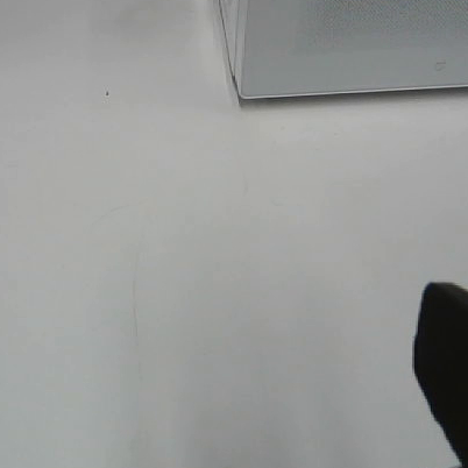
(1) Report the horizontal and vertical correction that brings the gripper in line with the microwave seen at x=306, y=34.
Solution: right by 10.0 centimetres, then up by 5.2 centimetres
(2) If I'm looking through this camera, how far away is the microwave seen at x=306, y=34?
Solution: 47.5 centimetres
